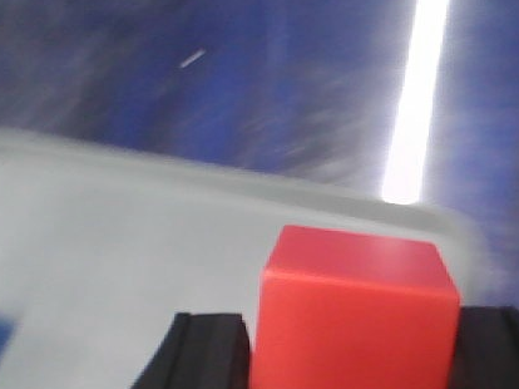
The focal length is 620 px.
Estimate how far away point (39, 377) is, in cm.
32.6
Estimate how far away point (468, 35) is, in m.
0.416
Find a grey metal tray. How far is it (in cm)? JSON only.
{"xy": [95, 231], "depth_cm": 36.1}
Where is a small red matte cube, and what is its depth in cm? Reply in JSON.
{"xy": [357, 325], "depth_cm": 9.7}
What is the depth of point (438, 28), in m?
0.422
